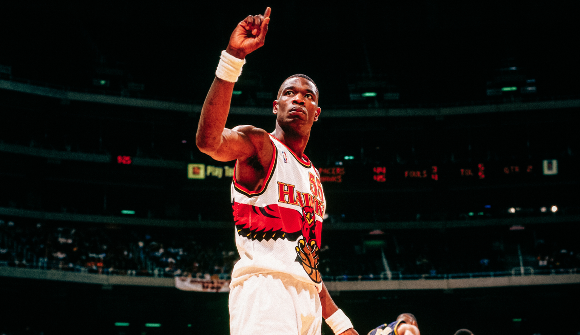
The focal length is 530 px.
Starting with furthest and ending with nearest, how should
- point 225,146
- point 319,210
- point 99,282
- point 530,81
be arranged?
point 530,81, point 99,282, point 319,210, point 225,146

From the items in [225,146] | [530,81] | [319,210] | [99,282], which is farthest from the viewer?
[530,81]

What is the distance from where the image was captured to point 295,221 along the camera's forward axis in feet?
9.71

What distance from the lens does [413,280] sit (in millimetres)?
23734

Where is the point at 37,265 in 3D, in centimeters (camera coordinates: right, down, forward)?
(-1030, 399, 2158)

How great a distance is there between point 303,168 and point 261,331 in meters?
1.02

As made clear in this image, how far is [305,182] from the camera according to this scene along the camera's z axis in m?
3.17

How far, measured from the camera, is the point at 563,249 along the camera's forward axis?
2602 cm

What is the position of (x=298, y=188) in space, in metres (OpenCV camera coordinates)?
(0.05, 0.12, 3.06)

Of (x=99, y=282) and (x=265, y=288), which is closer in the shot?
(x=265, y=288)

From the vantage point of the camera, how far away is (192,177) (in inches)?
1033

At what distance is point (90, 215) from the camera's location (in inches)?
993

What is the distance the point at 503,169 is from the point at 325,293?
916 inches

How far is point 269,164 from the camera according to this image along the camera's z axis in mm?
2928

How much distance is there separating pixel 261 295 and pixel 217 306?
76.7 ft

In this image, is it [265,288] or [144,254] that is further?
[144,254]

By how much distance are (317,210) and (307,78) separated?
2.68 ft

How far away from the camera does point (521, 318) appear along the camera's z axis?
2555cm

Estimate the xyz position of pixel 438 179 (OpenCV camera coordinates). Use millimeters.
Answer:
(6971, 549, 24844)

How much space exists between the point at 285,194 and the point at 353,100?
27.7 m

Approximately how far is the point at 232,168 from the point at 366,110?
777 cm

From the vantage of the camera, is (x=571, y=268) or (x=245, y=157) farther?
(x=571, y=268)

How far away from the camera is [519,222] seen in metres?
26.3
